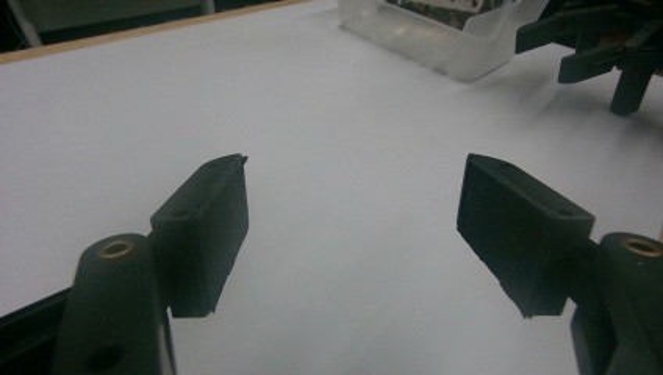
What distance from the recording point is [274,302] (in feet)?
0.566

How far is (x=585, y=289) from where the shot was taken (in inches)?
2.67

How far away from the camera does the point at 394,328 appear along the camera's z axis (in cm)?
16.9

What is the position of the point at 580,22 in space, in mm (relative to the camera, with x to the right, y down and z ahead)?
(235, -156, 318)

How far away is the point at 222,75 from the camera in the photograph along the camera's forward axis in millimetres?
341

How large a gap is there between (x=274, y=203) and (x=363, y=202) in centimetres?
6.0

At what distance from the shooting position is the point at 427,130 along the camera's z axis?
306mm

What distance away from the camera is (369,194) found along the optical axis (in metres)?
0.237

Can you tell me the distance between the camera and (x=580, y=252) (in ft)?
0.236

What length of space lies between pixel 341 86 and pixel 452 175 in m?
0.154

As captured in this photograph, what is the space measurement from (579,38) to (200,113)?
1.194ft

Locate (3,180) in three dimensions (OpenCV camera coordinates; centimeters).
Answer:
(-20.7, -0.5, 21.3)

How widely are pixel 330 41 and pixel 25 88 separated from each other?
0.318 m

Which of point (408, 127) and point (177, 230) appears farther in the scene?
point (408, 127)

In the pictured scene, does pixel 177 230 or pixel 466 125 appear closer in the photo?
pixel 177 230

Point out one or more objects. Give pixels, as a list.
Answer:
- clear plastic box [437,42]

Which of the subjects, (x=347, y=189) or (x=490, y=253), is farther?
(x=347, y=189)

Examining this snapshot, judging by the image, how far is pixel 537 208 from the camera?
74 mm
